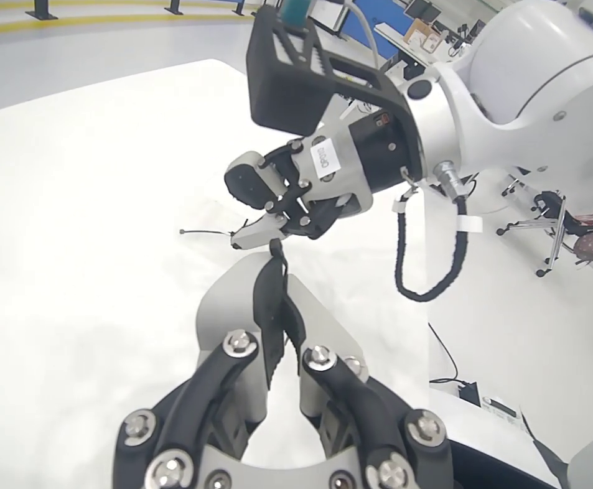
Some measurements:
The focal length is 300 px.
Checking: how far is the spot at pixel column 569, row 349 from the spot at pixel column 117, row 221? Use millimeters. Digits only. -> 2749
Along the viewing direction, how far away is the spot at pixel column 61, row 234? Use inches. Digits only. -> 10.1
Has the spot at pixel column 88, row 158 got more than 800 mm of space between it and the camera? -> No.
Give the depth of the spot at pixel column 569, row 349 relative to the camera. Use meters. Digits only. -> 1.959
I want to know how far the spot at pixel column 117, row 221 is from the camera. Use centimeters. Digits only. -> 29.7
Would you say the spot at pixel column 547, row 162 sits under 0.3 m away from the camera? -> Yes.
